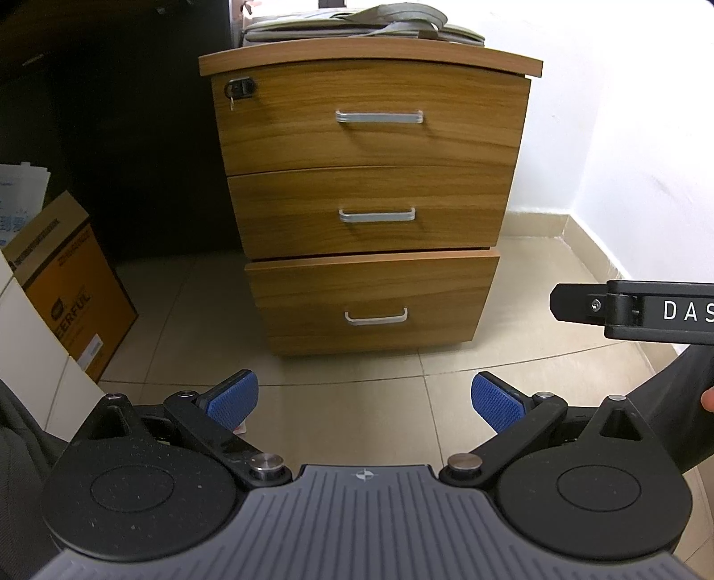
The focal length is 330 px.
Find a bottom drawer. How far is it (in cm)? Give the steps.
Position in the image: (420, 299)
Edges: (259, 308), (487, 295)
Apparent span = √((487 - 259)² + (308 - 295)²) = 228 px
True span ≈ 39.3 cm
Distance from the camera = focal length · true span / apparent span = 330 · 39.3 / 228 = 56.9 cm
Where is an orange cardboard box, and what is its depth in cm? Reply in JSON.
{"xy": [85, 325], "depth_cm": 55.3}
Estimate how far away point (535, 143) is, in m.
0.84
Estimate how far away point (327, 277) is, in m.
0.50
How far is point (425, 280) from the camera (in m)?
0.53
